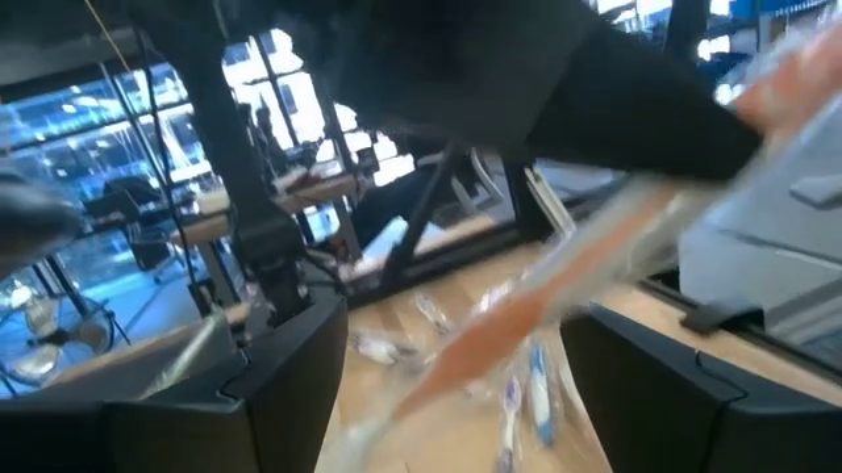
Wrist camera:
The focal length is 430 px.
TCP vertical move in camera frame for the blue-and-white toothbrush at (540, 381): down
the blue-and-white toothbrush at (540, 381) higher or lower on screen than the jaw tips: lower
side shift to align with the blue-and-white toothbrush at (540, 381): right: 8.2cm
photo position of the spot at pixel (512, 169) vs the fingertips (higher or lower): higher
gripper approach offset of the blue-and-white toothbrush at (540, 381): 18.5cm
